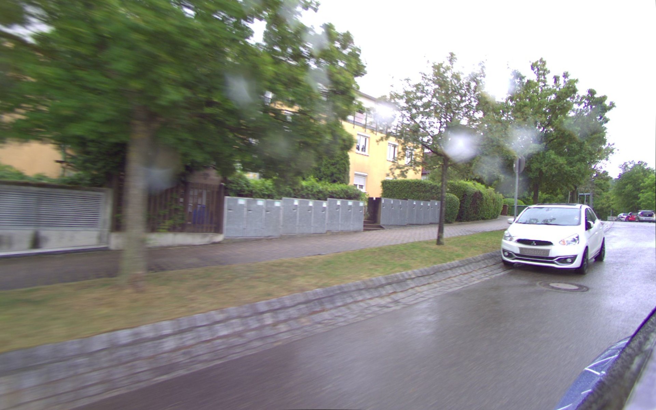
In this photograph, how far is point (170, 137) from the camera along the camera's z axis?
4.21 meters

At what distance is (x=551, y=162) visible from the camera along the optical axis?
40.5 ft

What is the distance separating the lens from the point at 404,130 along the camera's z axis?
8.45 m

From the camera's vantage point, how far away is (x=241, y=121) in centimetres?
465

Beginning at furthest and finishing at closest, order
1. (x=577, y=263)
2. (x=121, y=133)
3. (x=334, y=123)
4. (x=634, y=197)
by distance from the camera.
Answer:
(x=634, y=197)
(x=577, y=263)
(x=334, y=123)
(x=121, y=133)

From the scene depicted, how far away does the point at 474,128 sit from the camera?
847 cm

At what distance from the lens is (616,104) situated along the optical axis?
12.9 m

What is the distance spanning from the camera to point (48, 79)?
10.8 feet

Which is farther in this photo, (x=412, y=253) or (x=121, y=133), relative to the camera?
(x=412, y=253)

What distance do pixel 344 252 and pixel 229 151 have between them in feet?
13.0

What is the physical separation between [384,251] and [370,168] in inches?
672

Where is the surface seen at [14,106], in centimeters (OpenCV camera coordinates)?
(-333, -99, 366)

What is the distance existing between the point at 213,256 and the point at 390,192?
15.1 meters

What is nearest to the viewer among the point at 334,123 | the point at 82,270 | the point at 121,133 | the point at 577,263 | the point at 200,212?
the point at 121,133

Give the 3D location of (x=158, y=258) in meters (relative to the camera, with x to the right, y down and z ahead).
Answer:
(-3.72, 1.23, 7.65)

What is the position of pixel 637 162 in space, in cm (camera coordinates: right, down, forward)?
(5348, -638, 5788)

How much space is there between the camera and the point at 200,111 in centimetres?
492

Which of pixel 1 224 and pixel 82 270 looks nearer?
pixel 82 270

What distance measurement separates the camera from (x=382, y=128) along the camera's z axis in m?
9.61

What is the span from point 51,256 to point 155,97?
20.4 ft

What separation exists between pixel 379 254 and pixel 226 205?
4.99 metres

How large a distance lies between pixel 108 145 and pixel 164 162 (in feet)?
5.51
